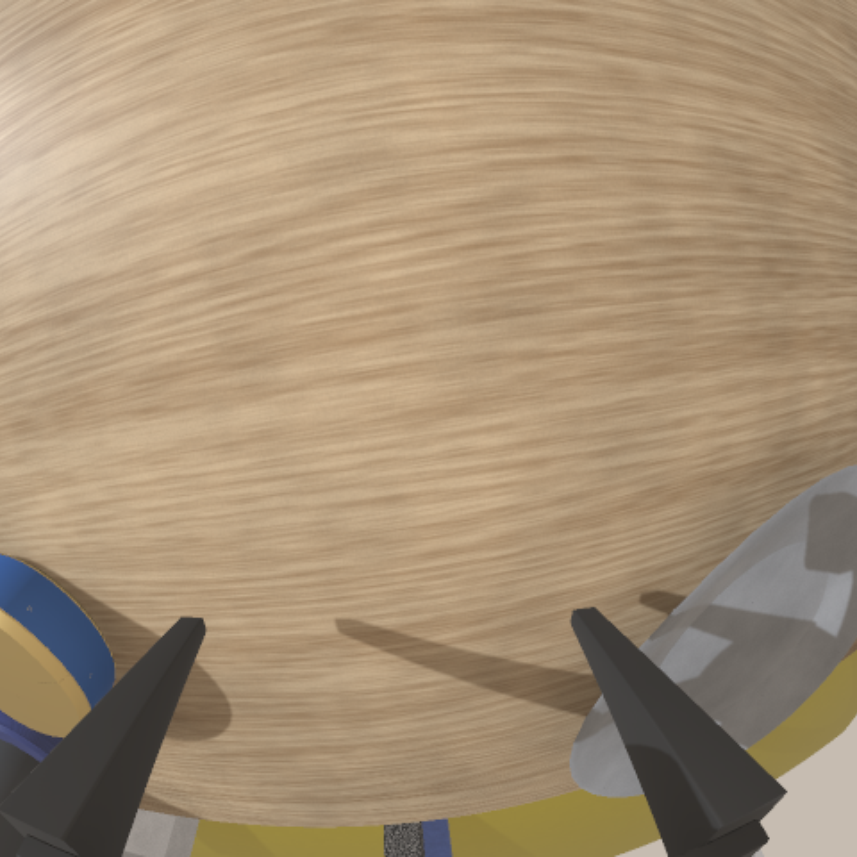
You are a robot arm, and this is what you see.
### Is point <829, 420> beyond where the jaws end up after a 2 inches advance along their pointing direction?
No

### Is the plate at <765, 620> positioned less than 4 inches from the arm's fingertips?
No

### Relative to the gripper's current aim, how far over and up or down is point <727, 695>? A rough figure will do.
Right 8 inches and down 4 inches

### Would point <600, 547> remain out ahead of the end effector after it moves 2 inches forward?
No

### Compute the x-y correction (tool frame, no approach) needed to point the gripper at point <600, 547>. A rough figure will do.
Right 3 inches and up 0 inches

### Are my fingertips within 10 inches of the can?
Yes

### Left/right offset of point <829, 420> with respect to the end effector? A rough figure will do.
Right 7 inches

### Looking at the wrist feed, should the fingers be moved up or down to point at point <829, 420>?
Up

